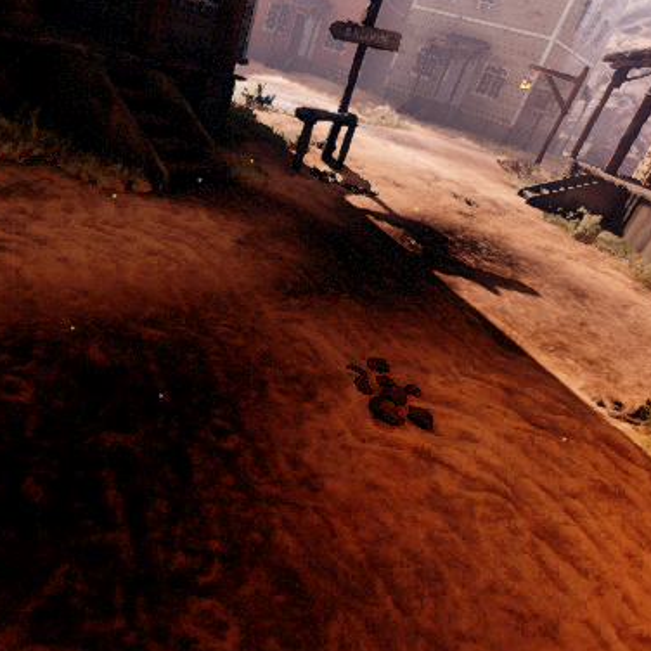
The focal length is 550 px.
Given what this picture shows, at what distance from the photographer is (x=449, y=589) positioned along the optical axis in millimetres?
2271

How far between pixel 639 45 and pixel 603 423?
60745 millimetres

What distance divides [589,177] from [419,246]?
9046 mm

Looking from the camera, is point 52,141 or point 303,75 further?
point 303,75

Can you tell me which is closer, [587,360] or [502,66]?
[587,360]

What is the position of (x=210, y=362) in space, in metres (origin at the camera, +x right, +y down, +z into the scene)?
(-0.67, 0.22, 3.12)

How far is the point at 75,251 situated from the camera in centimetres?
375

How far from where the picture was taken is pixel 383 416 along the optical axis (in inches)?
126

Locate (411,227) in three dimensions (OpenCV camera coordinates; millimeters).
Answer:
(1114, -1318, 7832)

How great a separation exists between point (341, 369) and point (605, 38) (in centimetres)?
3749

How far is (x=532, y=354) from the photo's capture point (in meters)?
4.98

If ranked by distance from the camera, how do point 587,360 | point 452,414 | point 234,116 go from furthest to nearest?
point 234,116
point 587,360
point 452,414

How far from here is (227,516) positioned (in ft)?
7.18

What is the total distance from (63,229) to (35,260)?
618 millimetres

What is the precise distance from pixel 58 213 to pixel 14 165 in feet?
3.83

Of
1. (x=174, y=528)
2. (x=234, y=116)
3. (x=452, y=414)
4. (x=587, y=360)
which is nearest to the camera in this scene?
(x=174, y=528)

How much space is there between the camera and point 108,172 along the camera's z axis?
5534 mm

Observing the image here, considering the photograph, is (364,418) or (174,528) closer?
(174,528)

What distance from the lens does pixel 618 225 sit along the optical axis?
1271cm

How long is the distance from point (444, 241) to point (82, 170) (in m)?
4.67

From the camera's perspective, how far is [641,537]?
10.2ft

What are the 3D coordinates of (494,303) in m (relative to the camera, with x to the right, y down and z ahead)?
(1.66, -0.21, 5.89)

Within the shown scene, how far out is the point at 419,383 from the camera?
381 centimetres
